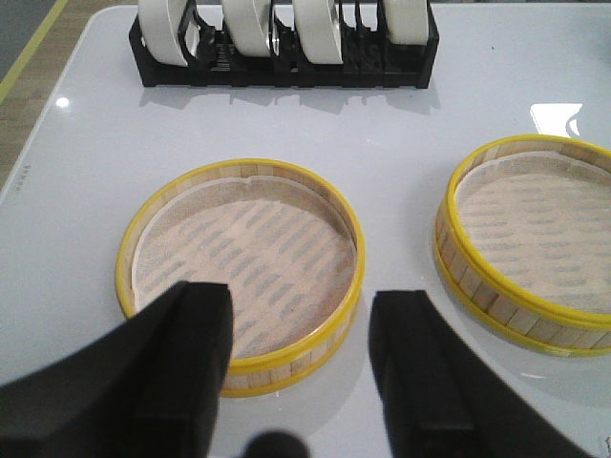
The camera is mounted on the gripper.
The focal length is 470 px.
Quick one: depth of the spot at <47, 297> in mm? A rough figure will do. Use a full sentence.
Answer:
Looking through the camera, the spot at <47, 297> is about 458mm away.
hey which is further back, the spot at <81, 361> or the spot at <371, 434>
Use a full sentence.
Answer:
Of the spot at <81, 361> and the spot at <371, 434>, the more remote from the camera is the spot at <371, 434>.
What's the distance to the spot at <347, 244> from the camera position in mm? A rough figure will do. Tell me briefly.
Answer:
The camera depth at the spot at <347, 244> is 454mm.
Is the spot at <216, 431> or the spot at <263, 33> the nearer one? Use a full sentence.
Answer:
Depth-wise, of the spot at <216, 431> and the spot at <263, 33>, the nearer is the spot at <216, 431>.
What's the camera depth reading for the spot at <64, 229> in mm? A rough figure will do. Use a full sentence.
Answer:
The range from the camera to the spot at <64, 229> is 508mm.
